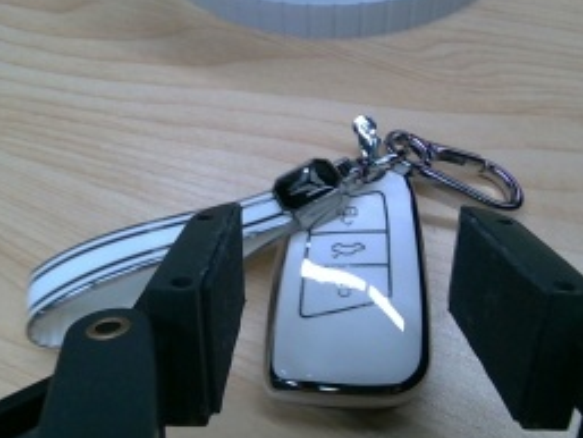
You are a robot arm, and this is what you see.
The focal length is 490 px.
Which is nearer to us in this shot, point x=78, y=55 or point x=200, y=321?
point x=200, y=321
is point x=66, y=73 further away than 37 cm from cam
no
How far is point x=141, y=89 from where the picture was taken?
19.0 cm
